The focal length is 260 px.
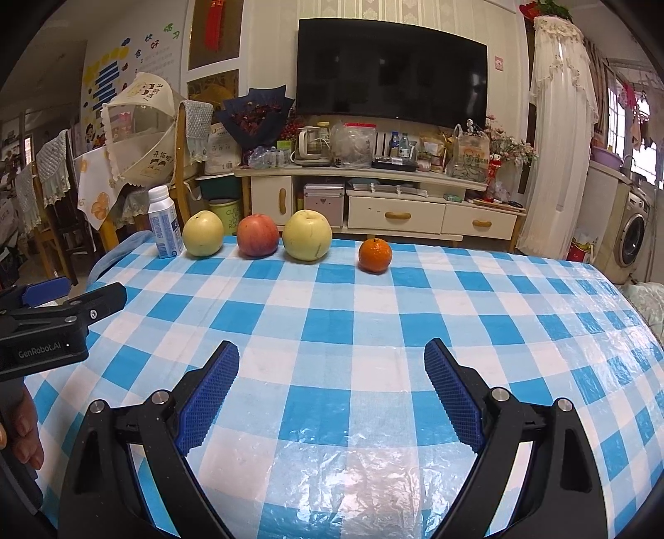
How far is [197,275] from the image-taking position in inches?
14.66

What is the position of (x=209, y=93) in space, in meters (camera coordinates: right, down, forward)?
(-0.857, -1.250, 1.279)

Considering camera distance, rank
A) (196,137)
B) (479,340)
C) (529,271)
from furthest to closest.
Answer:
(196,137) → (529,271) → (479,340)

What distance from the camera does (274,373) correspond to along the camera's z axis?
9.03 inches

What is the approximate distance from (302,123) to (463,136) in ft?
3.19

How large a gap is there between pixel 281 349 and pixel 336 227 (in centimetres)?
121.0

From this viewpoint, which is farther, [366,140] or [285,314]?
[366,140]

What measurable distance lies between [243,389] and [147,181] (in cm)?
145.0

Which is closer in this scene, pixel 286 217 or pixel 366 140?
pixel 366 140

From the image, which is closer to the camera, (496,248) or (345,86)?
(345,86)

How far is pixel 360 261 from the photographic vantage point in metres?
0.40

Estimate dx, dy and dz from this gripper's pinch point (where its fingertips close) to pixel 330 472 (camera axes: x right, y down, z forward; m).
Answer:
(-0.004, 0.111, 0.019)

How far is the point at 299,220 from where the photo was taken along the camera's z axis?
0.39m

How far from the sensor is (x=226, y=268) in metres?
0.39

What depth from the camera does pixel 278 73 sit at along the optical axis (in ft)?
4.03

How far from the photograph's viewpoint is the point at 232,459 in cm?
15.0

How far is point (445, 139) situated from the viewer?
1.32 m

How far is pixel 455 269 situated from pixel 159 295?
18.86 inches

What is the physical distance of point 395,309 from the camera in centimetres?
31.5

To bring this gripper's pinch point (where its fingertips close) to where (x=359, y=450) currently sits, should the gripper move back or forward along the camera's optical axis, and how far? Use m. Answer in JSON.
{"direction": "forward", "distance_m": 0.036}

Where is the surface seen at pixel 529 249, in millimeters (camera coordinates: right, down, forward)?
(1310, -165, 1339)

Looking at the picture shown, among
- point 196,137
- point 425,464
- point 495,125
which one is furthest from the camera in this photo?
point 495,125

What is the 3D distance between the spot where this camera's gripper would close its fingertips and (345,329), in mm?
159

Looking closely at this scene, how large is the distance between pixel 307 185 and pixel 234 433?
1312 mm

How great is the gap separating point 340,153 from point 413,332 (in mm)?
1206

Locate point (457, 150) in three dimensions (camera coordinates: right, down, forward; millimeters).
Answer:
(714, -721, 1233)

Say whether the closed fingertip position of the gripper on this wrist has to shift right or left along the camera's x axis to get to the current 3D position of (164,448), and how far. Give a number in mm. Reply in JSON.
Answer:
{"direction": "left", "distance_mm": 45}
